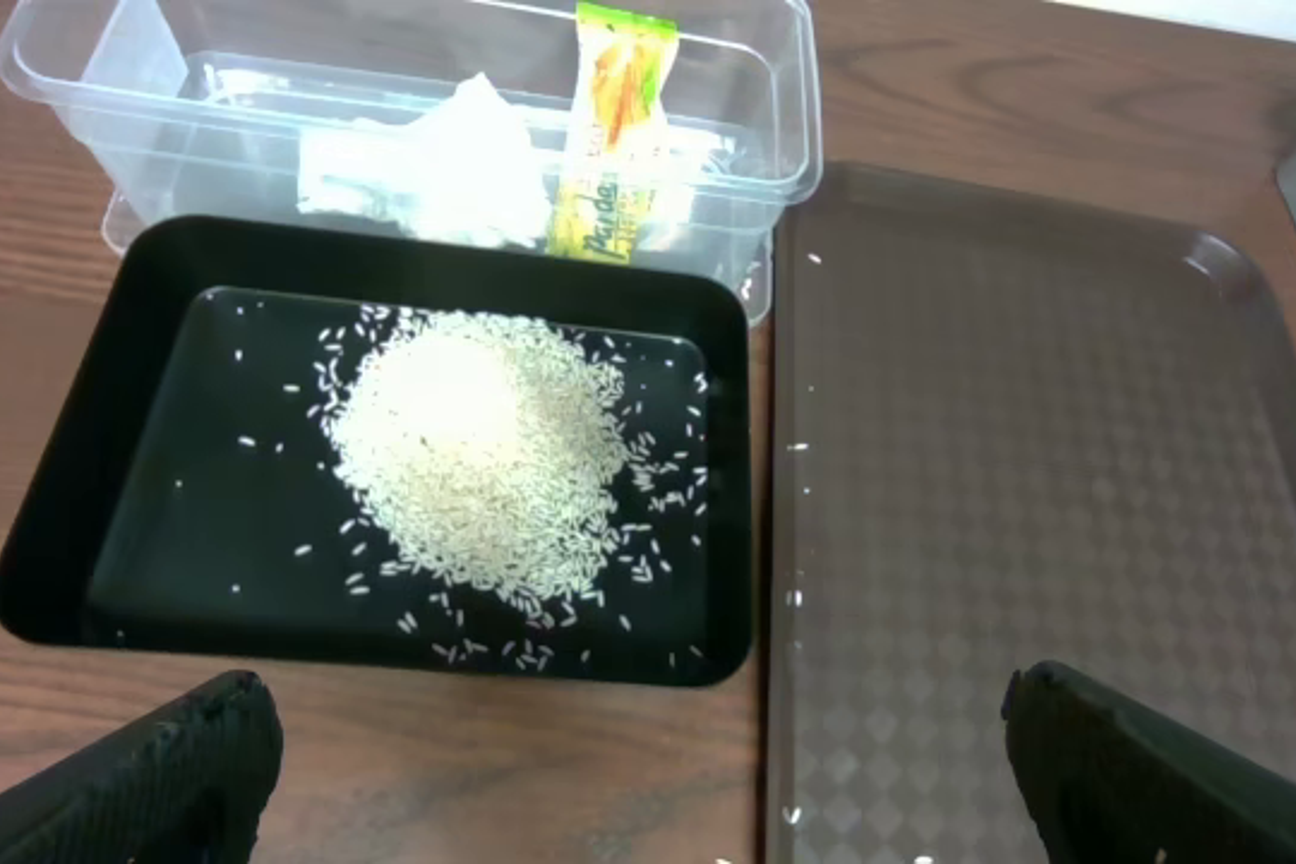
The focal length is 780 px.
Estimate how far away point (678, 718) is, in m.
0.322
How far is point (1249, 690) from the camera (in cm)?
35.8
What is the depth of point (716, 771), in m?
0.316
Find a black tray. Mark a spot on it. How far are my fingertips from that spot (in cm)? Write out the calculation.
Where the fingertips would meet: at (629, 709), depth ~ 9.5 cm
Black tray: at (169, 514), depth ~ 32.3 cm
Ahead = object depth - fingertip depth = 32.3 - 9.5 = 22.8 cm
Right of the fingertips ~ -19.5 cm
Down from the fingertips ~ 0.0 cm
Straight-line distance = sqrt(ahead**2 + right**2 + down**2) = sqrt(22.8**2 + (-19.5)**2 + 0.0**2) = 30.0 cm
